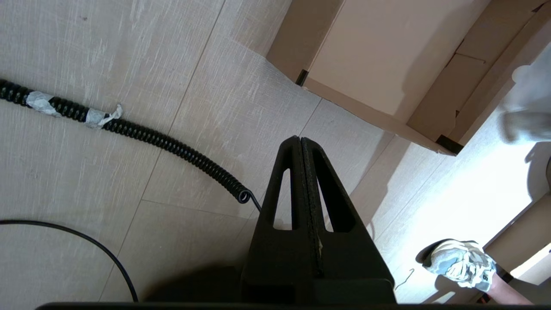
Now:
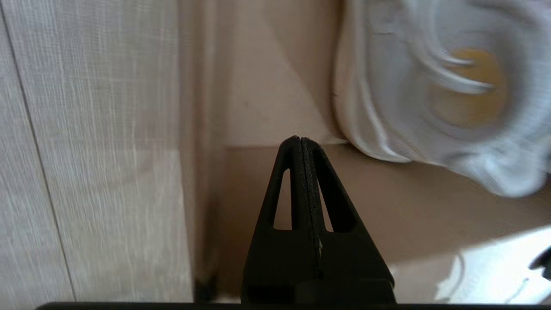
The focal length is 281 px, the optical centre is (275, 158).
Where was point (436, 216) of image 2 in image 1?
[384, 128]
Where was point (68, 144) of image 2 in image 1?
[237, 52]
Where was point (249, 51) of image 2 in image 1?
[327, 44]
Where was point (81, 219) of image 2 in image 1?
[217, 92]
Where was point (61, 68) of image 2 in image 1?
[256, 20]
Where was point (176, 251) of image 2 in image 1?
[242, 136]
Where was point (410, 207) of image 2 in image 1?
[375, 123]
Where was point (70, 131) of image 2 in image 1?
[242, 47]
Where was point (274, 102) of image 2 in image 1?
[327, 71]
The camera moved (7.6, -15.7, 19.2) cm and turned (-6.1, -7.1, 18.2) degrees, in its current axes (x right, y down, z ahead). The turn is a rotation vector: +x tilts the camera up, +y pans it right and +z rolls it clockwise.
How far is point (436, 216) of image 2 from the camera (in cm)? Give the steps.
Match in image 1: (384, 128)
Lens distortion: small
Without the rotation = (384, 128) rotated by (6.1, 7.1, -18.2) degrees = (408, 54)
Parallax in y = 54 - 216 = -162 px
Pixels from centre = 54 - 158 = -104 px
Depth = (focal length * move down - pixels from centre * move ahead) / parallax = (281 * (-15.7) - (-104) * 19.2) / (-162) = (-4411.7 - (-1996.8)) / (-162) = -2414.9 / (-162) = 14.9 cm
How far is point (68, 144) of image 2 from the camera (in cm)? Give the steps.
Match in image 1: (237, 52)
Lens distortion: small
Without the rotation = (237, 52) rotated by (6.1, 7.1, -18.2) degrees = (234, 31)
Parallax in x = 234 - 68 = 166 px
Pixels from centre = 234 - 275 = -41 px
Depth = (focal length * move right - pixels from centre * move ahead) / parallax = (281 * 7.6 - (-41) * 19.2) / 166 = (2135.6 - (-787.2)) / 166 = 2922.8 / 166 = 17.6 cm
